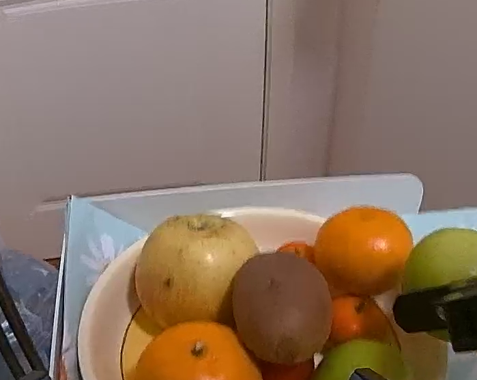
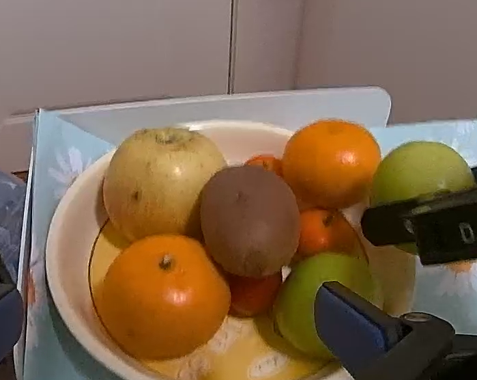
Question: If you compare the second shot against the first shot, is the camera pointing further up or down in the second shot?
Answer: Down

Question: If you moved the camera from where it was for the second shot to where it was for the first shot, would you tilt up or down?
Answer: Up

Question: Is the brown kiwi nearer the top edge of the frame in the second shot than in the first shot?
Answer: Yes

